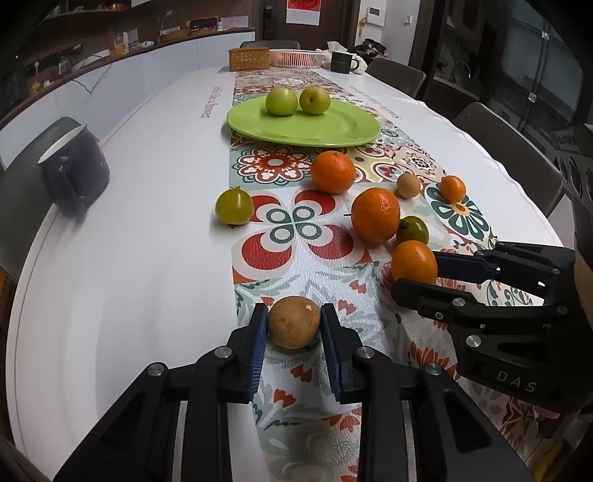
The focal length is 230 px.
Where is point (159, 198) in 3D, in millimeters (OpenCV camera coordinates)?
(-130, -52, 189)

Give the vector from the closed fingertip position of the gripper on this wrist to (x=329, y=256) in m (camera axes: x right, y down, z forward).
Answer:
(0.025, -0.031, 0.029)

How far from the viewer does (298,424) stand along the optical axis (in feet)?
0.310

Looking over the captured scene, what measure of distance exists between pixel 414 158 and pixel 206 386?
0.331 meters

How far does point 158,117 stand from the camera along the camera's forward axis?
1.103 ft

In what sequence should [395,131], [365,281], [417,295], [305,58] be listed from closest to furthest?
1. [417,295]
2. [365,281]
3. [395,131]
4. [305,58]

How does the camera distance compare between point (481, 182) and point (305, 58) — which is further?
point (305, 58)

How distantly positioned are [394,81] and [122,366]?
107.0cm

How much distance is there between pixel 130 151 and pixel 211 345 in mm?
318

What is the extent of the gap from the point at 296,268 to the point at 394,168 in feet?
0.606

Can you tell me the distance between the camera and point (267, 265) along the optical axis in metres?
0.152

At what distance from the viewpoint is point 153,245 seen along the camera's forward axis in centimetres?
15.7

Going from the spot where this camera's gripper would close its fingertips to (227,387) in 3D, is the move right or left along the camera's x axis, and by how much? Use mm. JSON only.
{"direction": "left", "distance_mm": 21}

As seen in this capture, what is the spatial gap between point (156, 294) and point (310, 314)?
0.105m

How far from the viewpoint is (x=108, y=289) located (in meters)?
0.130

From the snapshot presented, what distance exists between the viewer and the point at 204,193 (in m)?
0.194

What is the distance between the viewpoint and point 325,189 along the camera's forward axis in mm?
188

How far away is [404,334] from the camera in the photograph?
12.6 cm

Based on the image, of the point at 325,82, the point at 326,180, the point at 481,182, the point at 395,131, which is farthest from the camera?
the point at 325,82

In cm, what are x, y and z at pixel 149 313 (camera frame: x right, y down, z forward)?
(-9.5, 4.0, 12.4)

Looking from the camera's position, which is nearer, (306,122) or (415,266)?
(415,266)

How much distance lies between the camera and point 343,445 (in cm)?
8.7

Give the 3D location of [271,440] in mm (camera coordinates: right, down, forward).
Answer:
(-11, 98, 88)

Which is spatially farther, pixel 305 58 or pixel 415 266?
pixel 305 58

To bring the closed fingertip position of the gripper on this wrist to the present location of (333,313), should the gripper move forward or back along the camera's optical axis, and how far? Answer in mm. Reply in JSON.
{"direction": "back", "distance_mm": 25}

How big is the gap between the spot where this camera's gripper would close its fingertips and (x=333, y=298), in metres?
0.028

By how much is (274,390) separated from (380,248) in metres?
0.124
